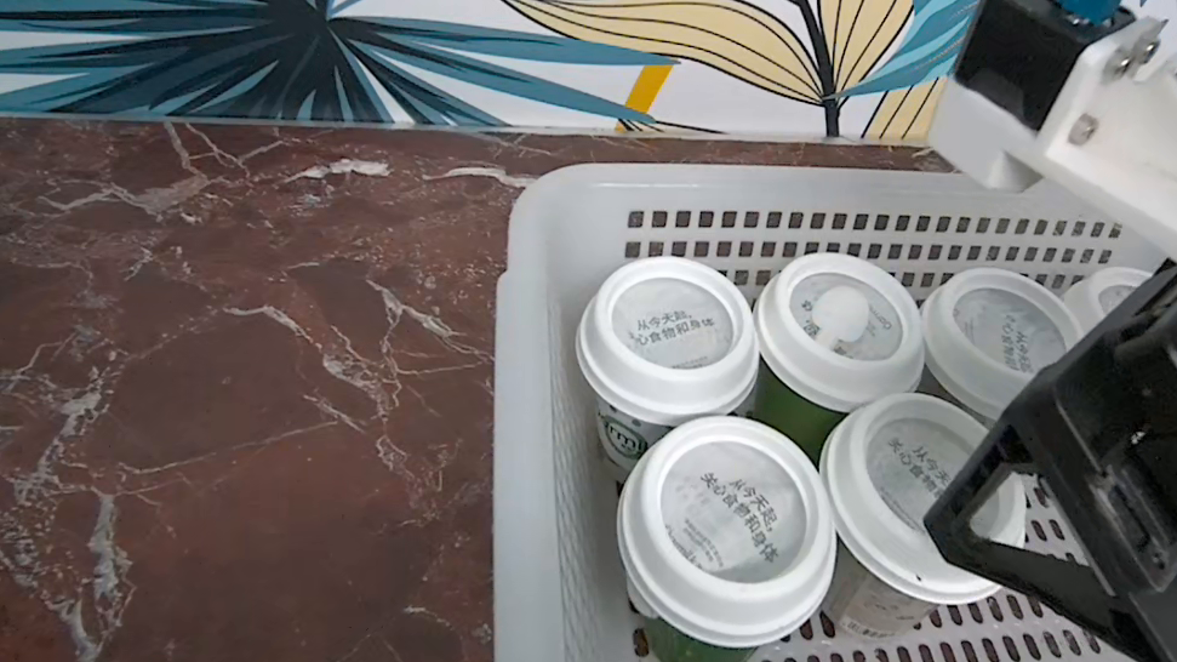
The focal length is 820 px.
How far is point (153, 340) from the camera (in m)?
0.376
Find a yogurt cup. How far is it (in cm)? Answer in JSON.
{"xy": [664, 324], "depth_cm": 32.5}
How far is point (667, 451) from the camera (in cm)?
27.6
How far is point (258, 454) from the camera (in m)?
0.347
